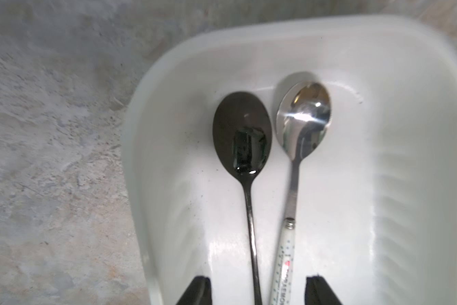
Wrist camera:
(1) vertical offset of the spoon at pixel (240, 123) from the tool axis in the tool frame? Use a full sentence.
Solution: The TCP, moving up or down in the gripper's own frame to center on the spoon at pixel (240, 123), needs to go 38 mm up.
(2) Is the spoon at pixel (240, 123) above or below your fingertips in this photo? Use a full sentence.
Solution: In the photo, the spoon at pixel (240, 123) is above the fingertips.
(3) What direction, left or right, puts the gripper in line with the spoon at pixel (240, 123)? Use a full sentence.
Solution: Relative to the end effector, the spoon at pixel (240, 123) falls on the left.
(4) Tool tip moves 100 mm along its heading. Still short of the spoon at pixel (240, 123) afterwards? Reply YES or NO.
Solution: NO.
